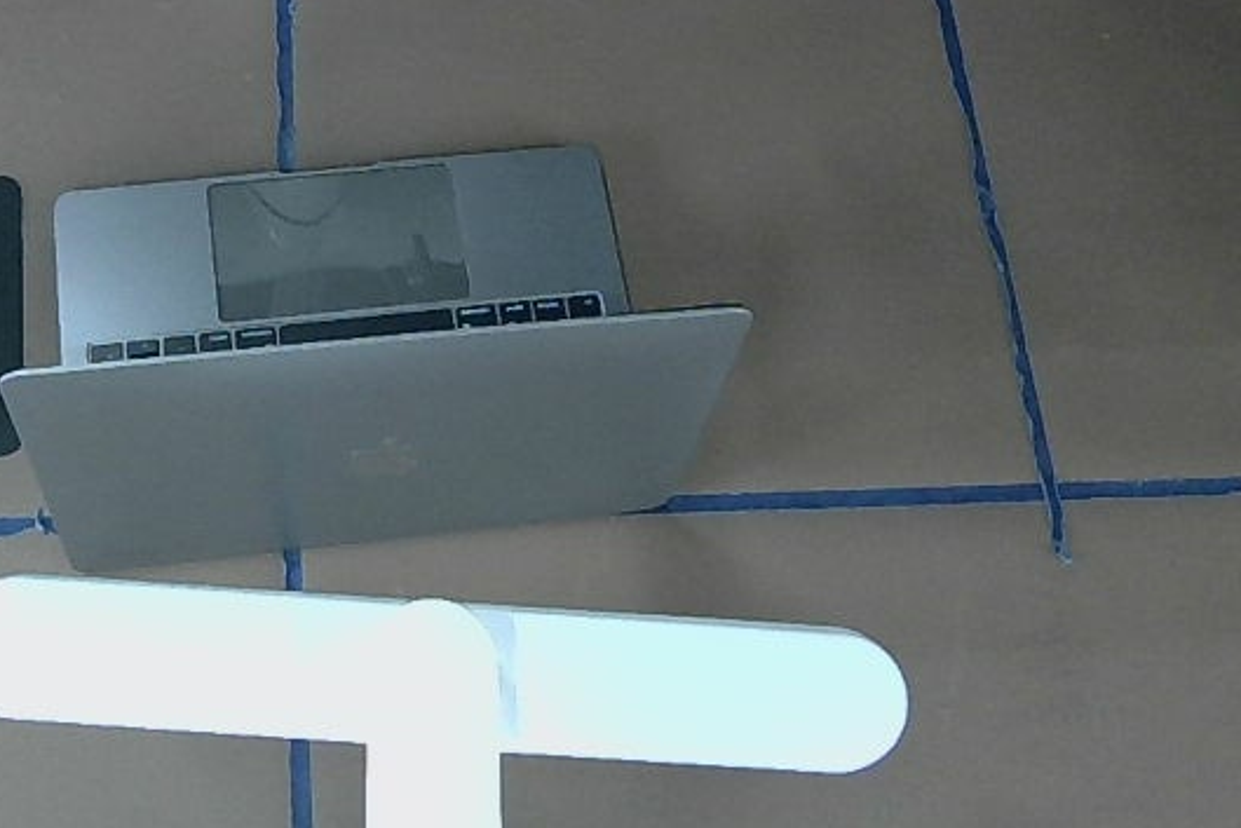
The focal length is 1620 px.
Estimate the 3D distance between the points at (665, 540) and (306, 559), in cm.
18.6
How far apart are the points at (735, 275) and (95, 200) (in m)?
0.359
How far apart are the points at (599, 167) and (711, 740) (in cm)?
50.9
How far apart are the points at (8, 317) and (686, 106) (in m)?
0.408
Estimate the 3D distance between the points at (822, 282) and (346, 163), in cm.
27.6
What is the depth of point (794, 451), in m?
0.861
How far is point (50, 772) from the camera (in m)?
0.780
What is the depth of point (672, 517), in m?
0.845
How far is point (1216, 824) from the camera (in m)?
0.789
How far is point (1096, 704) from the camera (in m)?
0.813
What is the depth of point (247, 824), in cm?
77.4
